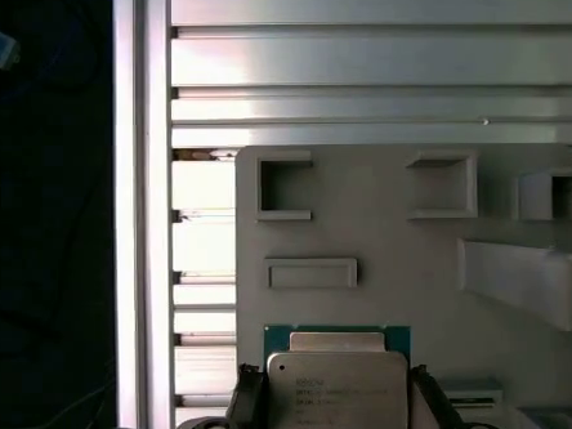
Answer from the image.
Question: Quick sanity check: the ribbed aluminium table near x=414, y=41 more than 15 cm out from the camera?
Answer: Yep

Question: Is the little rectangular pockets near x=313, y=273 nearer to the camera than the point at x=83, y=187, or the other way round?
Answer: little rectangular pockets near x=313, y=273

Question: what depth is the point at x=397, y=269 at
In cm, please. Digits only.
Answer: 32.0

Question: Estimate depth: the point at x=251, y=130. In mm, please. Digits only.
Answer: 331

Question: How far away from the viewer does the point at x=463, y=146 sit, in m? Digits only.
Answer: 0.324

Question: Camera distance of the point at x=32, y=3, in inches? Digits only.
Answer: 46.6

